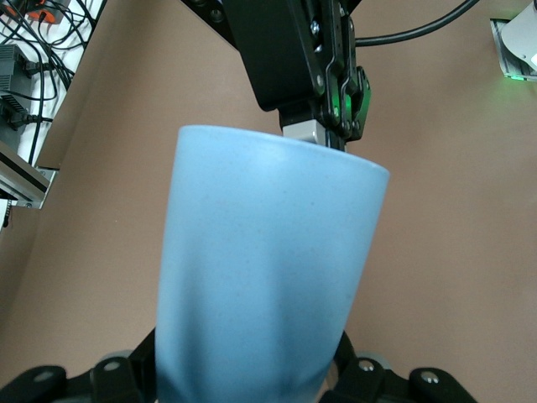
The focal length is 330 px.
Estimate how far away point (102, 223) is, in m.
0.540
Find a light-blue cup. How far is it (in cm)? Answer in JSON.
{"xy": [271, 222], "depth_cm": 7.9}
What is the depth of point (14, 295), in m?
0.486
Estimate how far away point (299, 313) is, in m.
0.089
